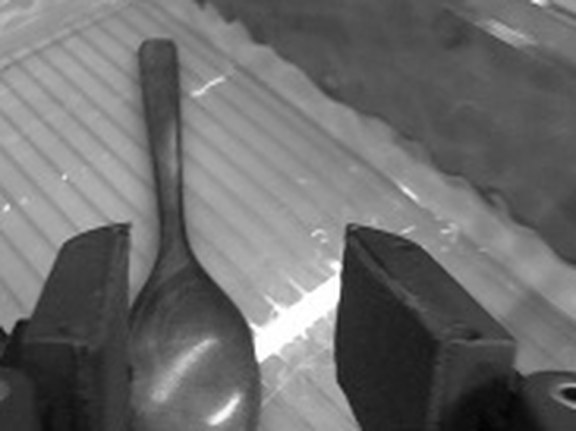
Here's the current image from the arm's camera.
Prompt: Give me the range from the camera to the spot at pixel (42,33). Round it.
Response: 28 centimetres

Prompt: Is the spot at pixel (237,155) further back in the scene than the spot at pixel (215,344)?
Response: yes

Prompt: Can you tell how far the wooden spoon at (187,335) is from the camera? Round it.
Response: 19 centimetres

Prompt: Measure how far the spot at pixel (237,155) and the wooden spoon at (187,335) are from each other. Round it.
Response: 9 centimetres

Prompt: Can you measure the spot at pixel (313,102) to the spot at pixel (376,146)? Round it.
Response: 3 centimetres

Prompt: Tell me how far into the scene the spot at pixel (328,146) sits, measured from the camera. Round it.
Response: 26 centimetres

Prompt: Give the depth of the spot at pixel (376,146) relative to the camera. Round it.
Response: 26 centimetres

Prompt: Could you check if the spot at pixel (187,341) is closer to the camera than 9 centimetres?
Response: no

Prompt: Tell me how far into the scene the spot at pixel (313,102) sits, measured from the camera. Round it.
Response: 27 centimetres

